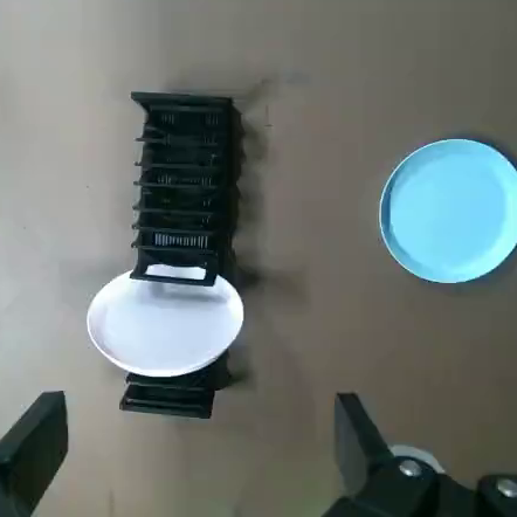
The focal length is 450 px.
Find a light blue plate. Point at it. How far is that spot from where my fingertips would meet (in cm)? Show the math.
Where the fingertips would meet: at (203, 397), depth ≈ 15.6 cm
Light blue plate: at (454, 201), depth ≈ 58.6 cm
Forward = object depth - fingertip depth = 58.6 - 15.6 = 43.0 cm
Right of the fingertips ≈ 30.2 cm
Down from the fingertips ≈ -10.2 cm
Total distance = sqrt(forward^2 + right^2 + down^2) = sqrt(43.0^2 + 30.2^2 + (-10.2)^2) = 53.5 cm
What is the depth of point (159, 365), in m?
0.48
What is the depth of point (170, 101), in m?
0.54
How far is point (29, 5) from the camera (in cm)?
59.0
